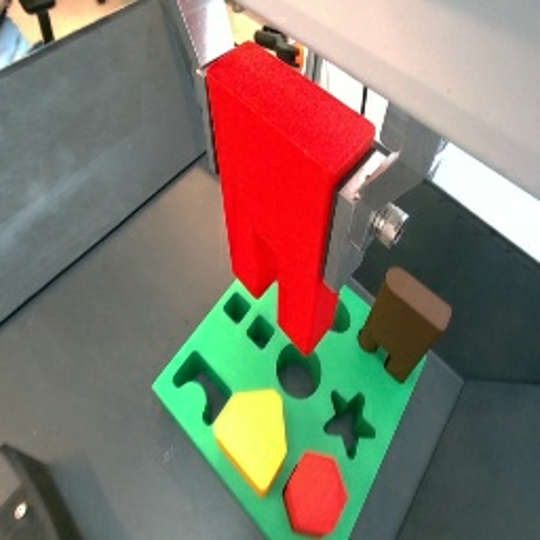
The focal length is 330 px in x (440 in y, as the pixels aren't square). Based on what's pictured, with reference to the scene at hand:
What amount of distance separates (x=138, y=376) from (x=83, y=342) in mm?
89

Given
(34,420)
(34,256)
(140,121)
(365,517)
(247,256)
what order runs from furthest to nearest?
(140,121), (34,256), (34,420), (365,517), (247,256)

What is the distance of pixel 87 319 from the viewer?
1.502 feet

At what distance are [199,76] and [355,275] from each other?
0.401 m

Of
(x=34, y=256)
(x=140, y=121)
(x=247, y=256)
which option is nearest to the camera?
(x=247, y=256)

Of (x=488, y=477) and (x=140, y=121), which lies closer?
(x=488, y=477)

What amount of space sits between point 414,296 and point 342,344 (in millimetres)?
111

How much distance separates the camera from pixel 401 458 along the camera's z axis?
38.9 cm

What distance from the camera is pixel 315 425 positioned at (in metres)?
0.355

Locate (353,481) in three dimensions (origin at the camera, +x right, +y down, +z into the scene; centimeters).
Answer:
(9.1, 16.2, 33.2)

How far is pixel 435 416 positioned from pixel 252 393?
0.252 metres

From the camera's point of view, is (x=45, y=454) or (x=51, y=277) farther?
(x=51, y=277)

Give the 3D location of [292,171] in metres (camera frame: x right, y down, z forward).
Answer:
(0.010, -0.025, 0.112)

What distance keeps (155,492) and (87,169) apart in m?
0.364

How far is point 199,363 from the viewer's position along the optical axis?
16.19 inches

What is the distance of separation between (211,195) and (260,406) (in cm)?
32.9

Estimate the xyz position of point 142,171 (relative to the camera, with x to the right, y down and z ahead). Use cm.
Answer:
(-20.2, -12.2, 54.6)

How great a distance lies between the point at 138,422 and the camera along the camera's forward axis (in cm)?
40.0

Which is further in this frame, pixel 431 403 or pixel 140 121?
pixel 140 121

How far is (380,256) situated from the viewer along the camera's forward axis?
1.492ft

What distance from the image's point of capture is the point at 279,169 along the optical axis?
0.118 meters

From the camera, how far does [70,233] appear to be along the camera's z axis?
49.0 centimetres

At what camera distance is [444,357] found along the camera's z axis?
0.441 metres
